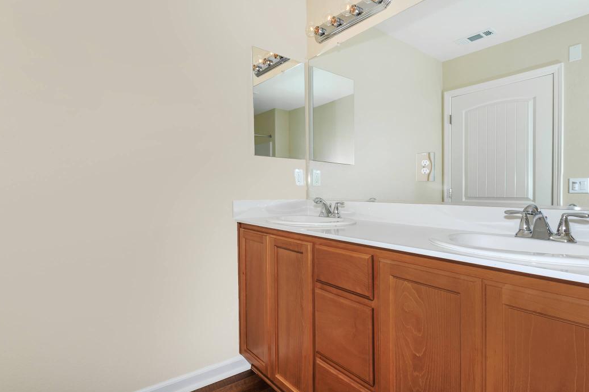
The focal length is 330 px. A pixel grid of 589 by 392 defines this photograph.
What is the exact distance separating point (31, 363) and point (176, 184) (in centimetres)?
93

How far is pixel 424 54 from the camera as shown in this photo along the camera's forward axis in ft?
4.97

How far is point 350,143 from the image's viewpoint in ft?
6.56

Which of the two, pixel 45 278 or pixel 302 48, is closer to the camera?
pixel 45 278

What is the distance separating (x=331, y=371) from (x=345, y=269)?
1.39ft

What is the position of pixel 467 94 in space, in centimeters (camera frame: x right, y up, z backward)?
(73, 43, -135)

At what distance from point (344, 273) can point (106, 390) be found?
1250 millimetres

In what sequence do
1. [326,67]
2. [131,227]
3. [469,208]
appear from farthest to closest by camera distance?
[326,67] → [131,227] → [469,208]

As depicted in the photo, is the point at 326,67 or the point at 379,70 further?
the point at 326,67

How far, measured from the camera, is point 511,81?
1222 mm

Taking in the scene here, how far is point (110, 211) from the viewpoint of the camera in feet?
5.11

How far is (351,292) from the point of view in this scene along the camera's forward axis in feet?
3.91

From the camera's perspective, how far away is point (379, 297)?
1.09 meters

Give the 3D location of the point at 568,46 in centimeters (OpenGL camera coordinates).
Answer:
(93, 51, -107)

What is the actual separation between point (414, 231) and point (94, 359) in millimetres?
1520

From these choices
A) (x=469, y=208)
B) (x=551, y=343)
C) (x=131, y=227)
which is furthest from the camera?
(x=131, y=227)

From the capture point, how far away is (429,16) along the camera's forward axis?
4.98 ft

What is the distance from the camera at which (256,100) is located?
2.01 m

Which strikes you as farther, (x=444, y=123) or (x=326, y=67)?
(x=326, y=67)

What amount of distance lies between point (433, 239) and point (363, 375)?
1.76 feet

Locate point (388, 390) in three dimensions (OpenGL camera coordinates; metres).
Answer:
(0.30, -0.62, -1.06)

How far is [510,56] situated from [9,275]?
2.13 metres

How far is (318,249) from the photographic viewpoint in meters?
1.35
